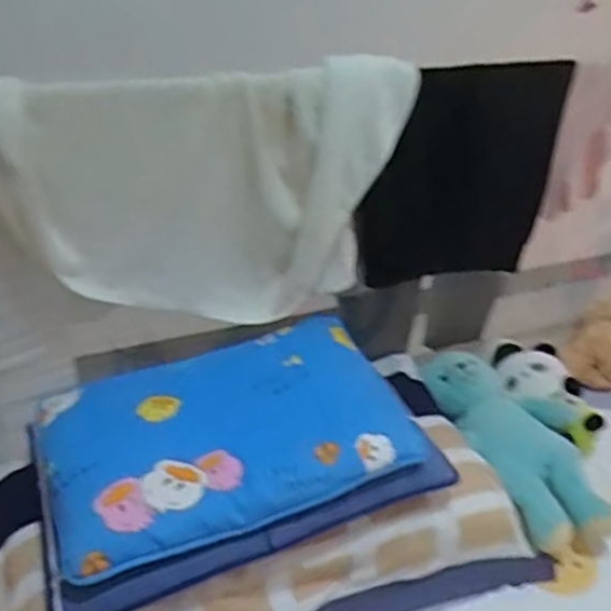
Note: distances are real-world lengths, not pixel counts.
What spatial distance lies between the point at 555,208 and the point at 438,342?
1.107 feet

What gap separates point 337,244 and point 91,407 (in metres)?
0.406

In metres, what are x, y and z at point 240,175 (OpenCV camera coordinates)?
(-0.088, -0.176, 0.937)

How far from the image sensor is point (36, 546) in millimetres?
893

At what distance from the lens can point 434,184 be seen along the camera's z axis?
101.2 cm

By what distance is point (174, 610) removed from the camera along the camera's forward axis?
0.859 m

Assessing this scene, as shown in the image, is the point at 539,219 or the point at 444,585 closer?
the point at 444,585

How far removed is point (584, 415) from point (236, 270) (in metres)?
0.640

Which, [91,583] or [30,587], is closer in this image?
[91,583]

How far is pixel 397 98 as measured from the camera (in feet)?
2.988

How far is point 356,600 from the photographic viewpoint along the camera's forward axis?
0.948 m

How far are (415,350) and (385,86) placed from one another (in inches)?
24.85

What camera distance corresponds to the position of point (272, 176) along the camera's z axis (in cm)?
93.8

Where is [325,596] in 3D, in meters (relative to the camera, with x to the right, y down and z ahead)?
(0.026, 0.382, 0.937)

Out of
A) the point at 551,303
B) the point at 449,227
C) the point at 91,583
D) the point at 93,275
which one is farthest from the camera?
the point at 551,303

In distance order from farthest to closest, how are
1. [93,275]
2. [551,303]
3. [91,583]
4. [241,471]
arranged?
[551,303] > [93,275] > [241,471] > [91,583]

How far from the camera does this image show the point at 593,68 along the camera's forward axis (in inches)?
41.12

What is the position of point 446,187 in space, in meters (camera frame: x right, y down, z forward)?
(0.208, -0.175, 1.026)

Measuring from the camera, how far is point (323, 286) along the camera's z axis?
40.83 inches

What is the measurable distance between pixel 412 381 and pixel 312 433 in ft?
1.189

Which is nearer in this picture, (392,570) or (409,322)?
(392,570)

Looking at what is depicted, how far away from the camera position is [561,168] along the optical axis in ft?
3.680

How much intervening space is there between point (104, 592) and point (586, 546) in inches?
26.56
